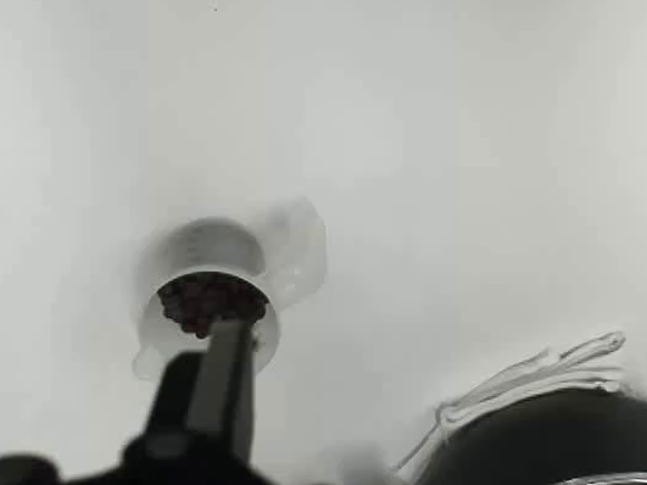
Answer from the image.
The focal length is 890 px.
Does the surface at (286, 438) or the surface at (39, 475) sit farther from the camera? the surface at (286, 438)
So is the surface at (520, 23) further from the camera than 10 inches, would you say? yes
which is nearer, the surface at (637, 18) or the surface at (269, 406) the surface at (637, 18)
